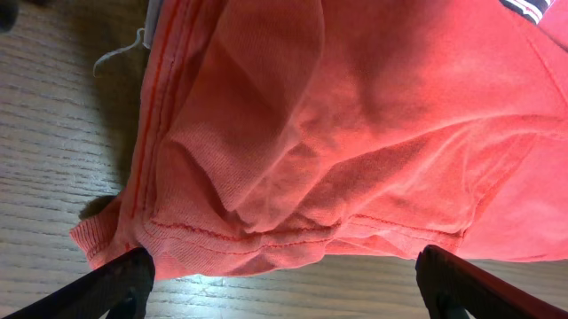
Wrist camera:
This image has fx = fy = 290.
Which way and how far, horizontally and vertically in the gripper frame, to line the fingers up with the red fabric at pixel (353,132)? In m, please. 0.031 m to the right and 0.027 m up
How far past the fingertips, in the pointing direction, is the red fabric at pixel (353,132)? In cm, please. 5.0 cm
